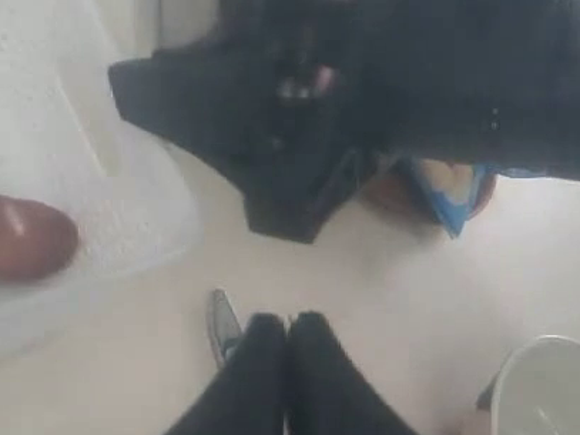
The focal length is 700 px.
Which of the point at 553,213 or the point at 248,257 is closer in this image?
the point at 248,257

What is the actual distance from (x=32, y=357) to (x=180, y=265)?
0.084 metres

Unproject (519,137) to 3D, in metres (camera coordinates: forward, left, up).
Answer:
(0.207, -0.068, 0.024)

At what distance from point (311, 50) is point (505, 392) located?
236 millimetres

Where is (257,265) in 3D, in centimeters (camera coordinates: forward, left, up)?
(37.8, 1.8, -2.6)

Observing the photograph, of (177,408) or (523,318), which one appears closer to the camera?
(177,408)

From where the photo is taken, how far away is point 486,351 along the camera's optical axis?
43.1 centimetres

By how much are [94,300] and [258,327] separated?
0.752 ft

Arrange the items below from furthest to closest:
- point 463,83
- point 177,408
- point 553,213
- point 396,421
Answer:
point 553,213 → point 177,408 → point 463,83 → point 396,421

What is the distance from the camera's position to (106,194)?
352mm

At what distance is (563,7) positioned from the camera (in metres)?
0.198

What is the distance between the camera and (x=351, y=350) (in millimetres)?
381

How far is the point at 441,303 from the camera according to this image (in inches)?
17.02

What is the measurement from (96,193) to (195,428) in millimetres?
288

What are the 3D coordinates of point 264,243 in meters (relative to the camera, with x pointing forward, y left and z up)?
(0.388, 0.014, -0.014)

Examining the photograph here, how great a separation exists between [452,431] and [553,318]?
13.4cm

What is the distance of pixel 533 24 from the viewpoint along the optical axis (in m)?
0.200

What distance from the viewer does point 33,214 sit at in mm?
317

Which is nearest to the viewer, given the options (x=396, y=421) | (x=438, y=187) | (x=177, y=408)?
(x=396, y=421)

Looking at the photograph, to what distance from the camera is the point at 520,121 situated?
0.670 feet

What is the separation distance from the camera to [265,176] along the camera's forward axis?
0.229 meters

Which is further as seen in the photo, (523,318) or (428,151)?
(523,318)

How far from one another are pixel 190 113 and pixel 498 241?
0.315 m
